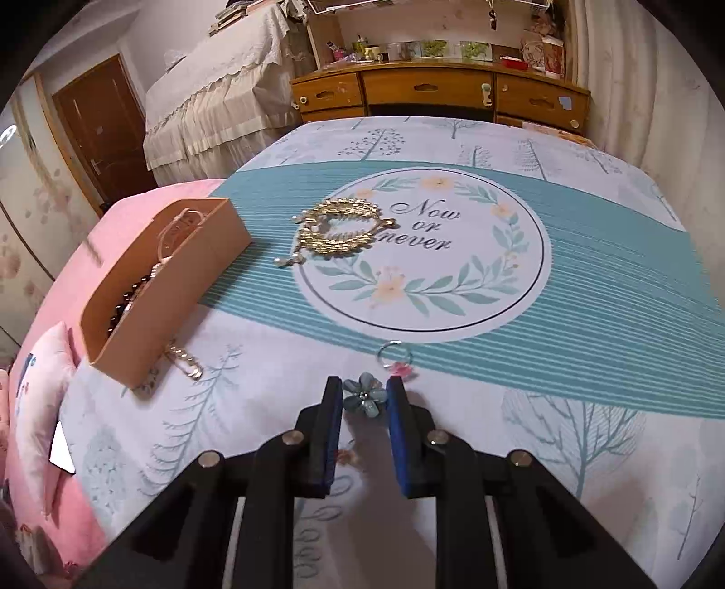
The camera sees the point at 201,331 at a depth of 18.2 centimetres.
From the point at 201,331 to the point at 416,265 it is 16.2 centimetres.
From the viewpoint of this photo, the point at 270,311 is 17.9 centimetres away.
Between the point at 237,427 and the point at 314,439, the one closer to the camera is the point at 314,439.
The distance from the camera to the point at 416,265 is 17.9 centimetres.
The estimated depth of the point at 417,383 from the camera is 13.3 centimetres.
